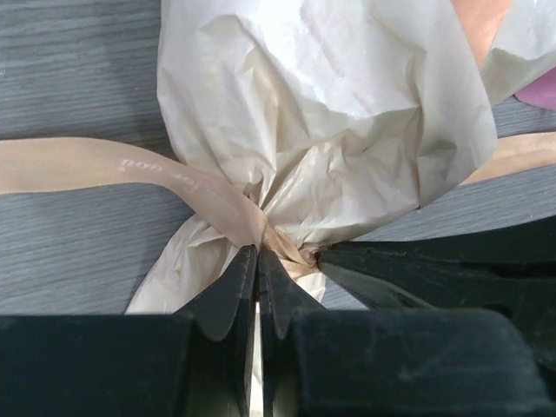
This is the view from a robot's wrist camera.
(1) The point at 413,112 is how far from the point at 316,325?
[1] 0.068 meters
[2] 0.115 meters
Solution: [2]
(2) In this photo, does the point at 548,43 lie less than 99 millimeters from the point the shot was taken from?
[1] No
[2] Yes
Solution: [1]
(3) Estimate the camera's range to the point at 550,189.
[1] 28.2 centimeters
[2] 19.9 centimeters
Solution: [1]
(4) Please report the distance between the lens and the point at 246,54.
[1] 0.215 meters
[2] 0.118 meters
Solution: [2]
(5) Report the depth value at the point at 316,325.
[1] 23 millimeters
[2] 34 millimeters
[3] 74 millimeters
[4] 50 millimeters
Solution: [2]
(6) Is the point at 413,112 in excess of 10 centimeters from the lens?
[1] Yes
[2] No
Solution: [1]
